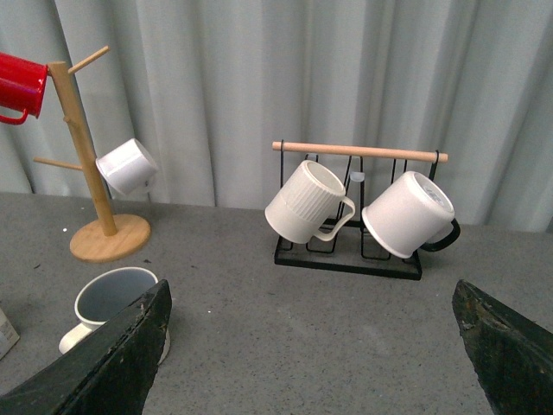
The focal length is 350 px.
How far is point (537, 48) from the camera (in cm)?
49.3
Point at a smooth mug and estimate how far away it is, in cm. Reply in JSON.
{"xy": [117, 287], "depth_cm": 39.3}
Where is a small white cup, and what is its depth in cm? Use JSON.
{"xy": [127, 168], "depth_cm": 52.3}
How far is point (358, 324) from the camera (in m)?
0.444
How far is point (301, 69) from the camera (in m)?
0.568
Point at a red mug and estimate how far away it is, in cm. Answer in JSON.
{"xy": [22, 77], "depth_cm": 42.0}
